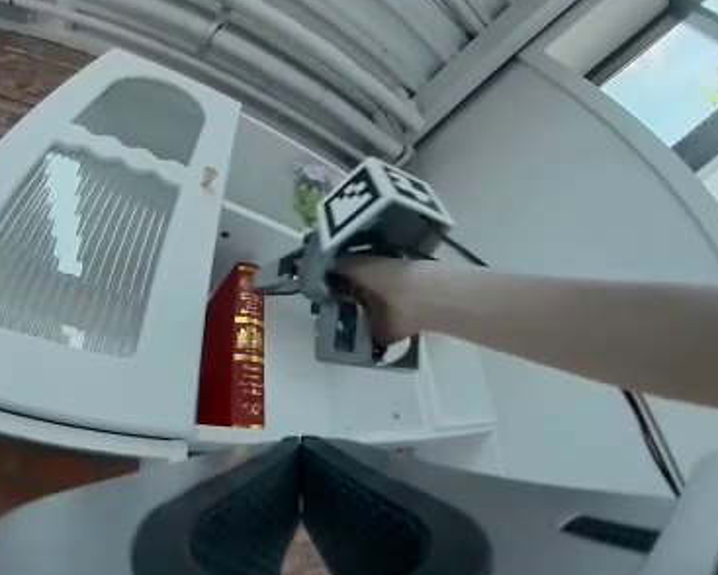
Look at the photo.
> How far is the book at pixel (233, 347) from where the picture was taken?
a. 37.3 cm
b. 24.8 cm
a
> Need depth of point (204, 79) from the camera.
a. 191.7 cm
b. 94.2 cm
b
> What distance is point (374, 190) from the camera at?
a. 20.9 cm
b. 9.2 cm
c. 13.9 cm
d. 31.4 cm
a
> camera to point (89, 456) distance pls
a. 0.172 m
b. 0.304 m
b
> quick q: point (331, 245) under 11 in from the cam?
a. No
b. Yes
b
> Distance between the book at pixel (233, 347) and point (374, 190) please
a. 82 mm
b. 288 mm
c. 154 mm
b
